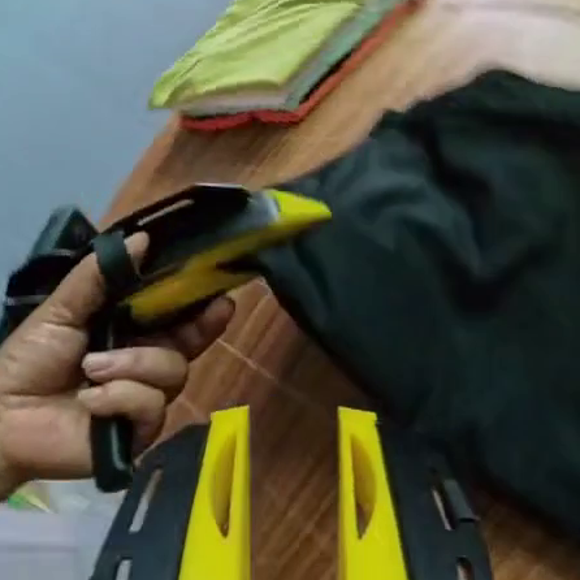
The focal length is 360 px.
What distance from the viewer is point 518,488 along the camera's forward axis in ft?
0.383

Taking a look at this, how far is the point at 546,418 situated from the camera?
0.125 m

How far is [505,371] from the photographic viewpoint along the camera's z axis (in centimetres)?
14.6

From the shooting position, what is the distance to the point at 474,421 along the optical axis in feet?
0.461

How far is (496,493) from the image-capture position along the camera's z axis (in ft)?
0.405
